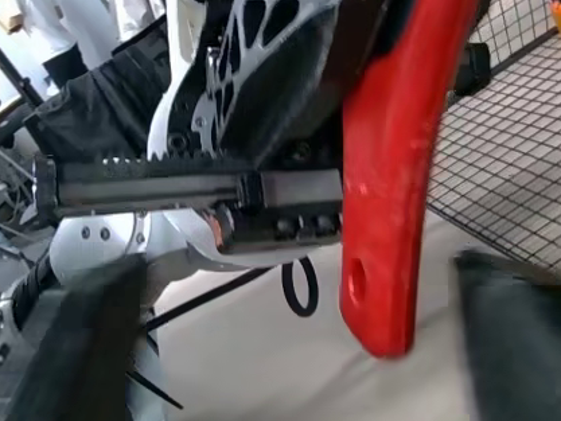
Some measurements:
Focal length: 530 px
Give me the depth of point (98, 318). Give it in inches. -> 2.9 in.
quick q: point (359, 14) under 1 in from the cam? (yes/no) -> No.
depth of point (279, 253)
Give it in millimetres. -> 143 mm.
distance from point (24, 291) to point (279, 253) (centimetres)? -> 19.9 cm.
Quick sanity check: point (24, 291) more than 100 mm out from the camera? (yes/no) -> Yes.
